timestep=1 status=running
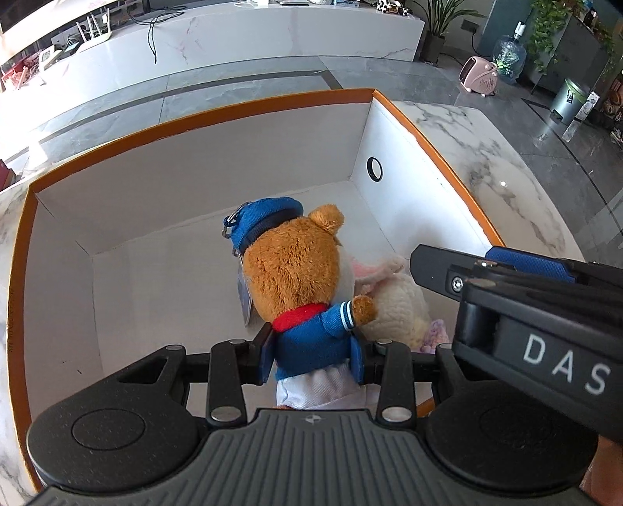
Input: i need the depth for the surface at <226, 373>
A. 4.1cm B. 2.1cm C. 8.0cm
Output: C
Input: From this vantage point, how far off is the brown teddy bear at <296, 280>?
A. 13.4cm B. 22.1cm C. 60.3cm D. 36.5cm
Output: A
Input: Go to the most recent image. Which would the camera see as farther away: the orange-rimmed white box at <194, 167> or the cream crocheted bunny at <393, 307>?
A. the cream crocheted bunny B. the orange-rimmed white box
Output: B
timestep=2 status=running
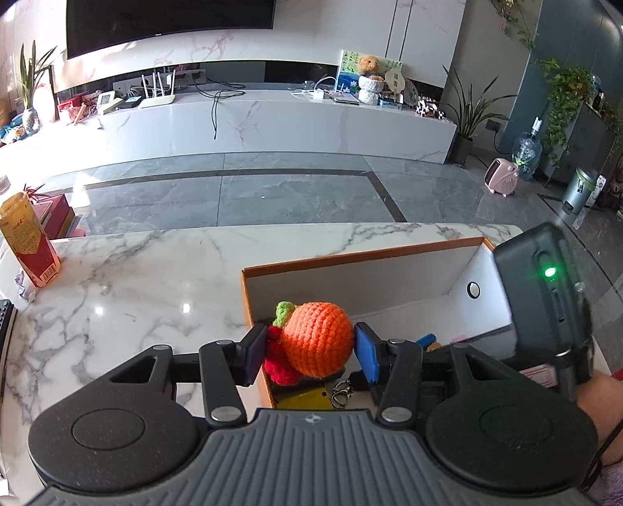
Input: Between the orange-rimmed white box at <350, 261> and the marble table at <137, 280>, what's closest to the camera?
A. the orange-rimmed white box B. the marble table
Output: A
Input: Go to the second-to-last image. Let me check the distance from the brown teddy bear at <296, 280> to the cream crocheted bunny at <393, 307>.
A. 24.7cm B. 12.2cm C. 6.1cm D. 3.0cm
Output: C
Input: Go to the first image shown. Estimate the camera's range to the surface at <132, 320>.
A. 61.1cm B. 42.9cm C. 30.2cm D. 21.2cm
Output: D
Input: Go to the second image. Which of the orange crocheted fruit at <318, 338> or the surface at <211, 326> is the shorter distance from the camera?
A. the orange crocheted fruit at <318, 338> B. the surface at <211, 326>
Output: A
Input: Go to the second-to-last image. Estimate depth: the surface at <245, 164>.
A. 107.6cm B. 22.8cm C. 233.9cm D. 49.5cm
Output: B
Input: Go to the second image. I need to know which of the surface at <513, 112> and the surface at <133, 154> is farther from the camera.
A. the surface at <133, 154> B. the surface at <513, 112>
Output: B
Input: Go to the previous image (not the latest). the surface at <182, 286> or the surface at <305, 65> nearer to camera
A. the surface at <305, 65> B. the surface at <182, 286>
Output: B
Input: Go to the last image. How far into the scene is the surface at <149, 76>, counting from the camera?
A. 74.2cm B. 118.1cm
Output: B
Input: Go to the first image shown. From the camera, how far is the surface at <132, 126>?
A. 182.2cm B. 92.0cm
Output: B
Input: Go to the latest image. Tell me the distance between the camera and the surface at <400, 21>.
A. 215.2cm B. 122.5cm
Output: B
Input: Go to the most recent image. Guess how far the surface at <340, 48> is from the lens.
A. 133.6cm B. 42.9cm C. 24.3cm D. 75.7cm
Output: A
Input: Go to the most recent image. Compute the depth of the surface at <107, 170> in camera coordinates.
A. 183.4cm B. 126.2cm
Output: B
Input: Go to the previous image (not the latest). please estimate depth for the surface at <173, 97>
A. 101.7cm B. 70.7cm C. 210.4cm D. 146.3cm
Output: A
